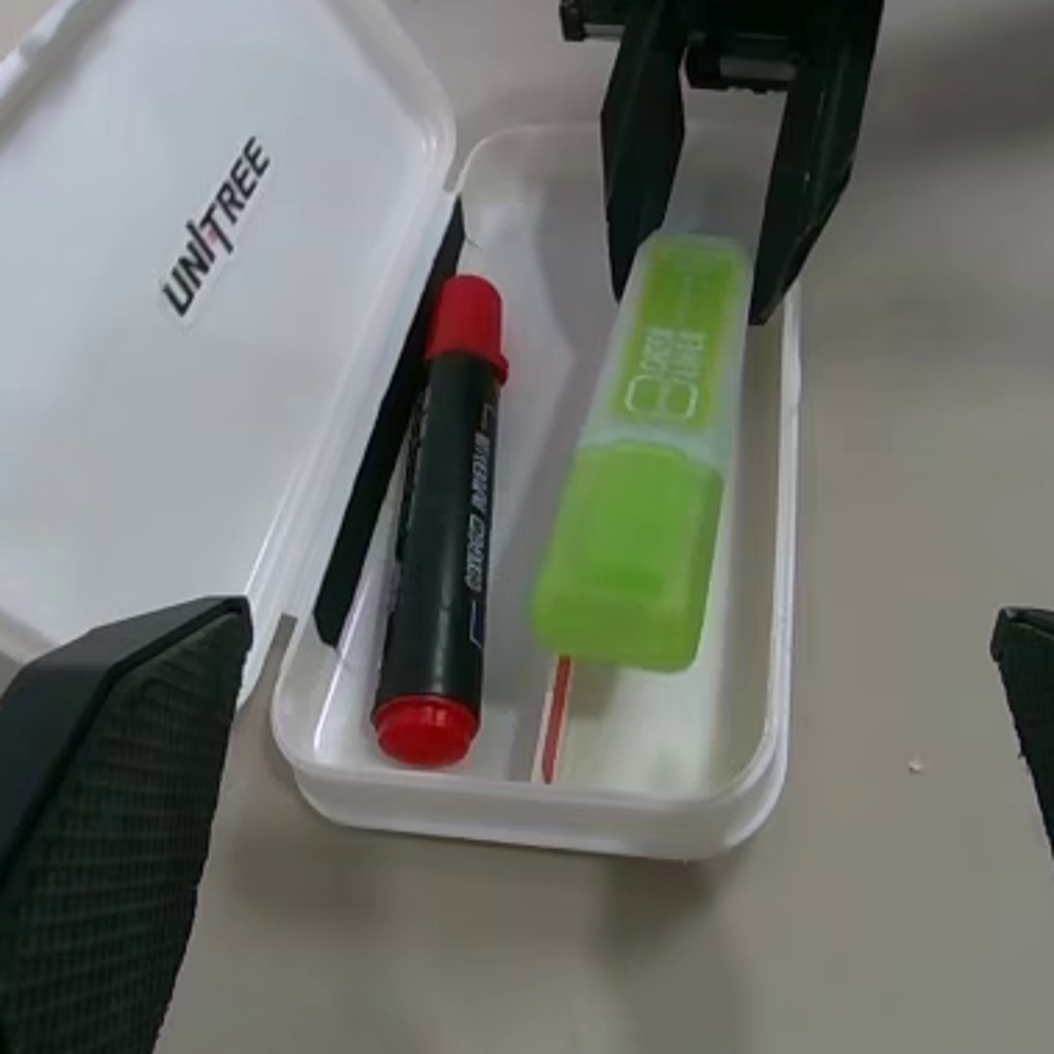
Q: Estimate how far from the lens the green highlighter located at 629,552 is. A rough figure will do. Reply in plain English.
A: Measured from the camera, the green highlighter located at 629,552 is 18 centimetres away.
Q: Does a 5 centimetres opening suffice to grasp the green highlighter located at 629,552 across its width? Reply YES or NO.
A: YES
